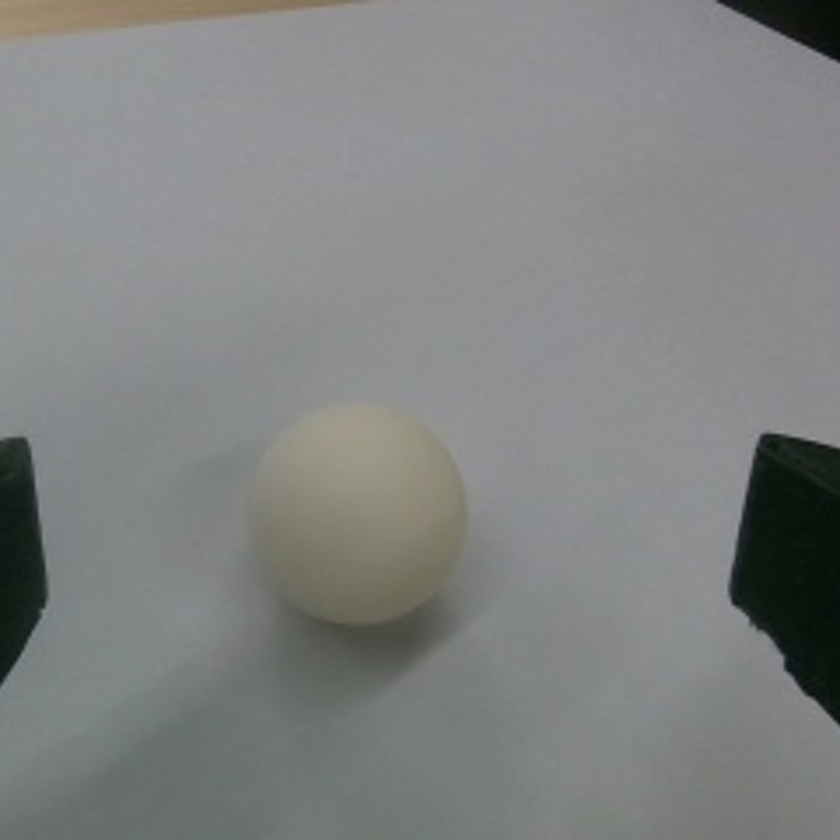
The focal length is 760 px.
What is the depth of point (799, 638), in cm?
7.2
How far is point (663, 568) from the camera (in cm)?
16.7
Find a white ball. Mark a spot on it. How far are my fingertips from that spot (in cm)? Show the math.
Where the fingertips would meet: at (376, 470), depth ≈ 11.4 cm
White ball: at (355, 488), depth ≈ 12.5 cm
Ahead = object depth - fingertip depth = 12.5 - 11.4 = 1.1 cm
Right of the fingertips ≈ -0.2 cm
Down from the fingertips ≈ 0.4 cm
Straight-line distance = √(ahead² + right² + down²) = √(1.1² + (-0.2)² + 0.4²) = 1.2 cm
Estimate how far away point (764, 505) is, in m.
0.077
